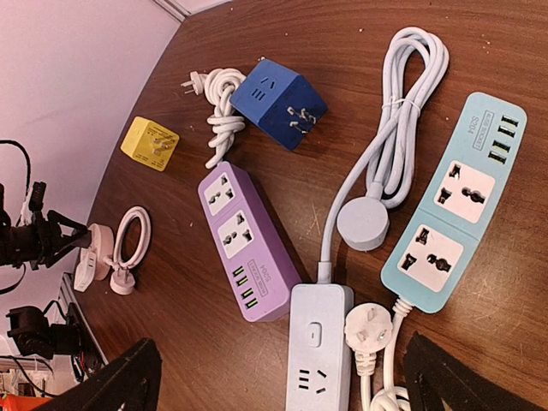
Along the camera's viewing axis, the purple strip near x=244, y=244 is 248 mm out.
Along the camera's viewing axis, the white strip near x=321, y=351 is 188 mm out.
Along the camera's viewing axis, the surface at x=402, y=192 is 196 mm out.
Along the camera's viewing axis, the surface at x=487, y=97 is 164 mm out.
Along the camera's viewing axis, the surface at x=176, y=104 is 453 mm out.
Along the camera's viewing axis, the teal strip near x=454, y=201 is 165 mm out.
